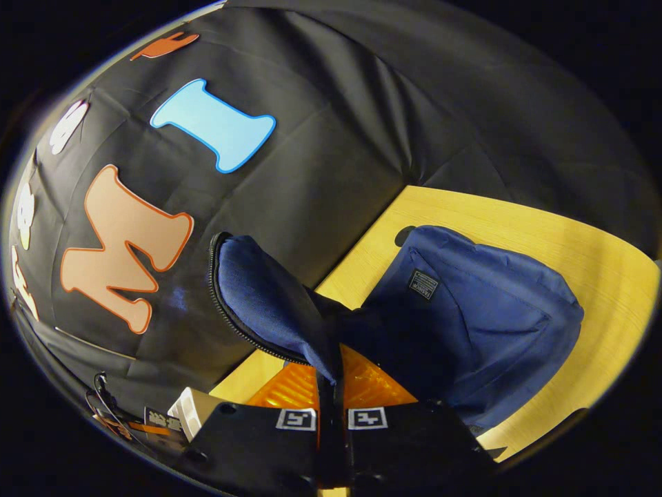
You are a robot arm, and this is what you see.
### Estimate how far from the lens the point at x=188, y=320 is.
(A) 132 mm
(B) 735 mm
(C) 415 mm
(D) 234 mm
(C)

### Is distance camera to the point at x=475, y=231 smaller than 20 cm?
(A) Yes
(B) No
(B)

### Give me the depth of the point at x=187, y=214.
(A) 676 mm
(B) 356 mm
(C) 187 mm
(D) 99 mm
(B)

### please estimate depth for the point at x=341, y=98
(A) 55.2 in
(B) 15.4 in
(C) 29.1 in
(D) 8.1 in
(B)

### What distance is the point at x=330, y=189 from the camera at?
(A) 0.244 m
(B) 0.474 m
(B)

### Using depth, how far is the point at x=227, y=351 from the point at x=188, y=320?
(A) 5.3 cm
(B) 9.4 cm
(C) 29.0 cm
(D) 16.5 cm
(D)

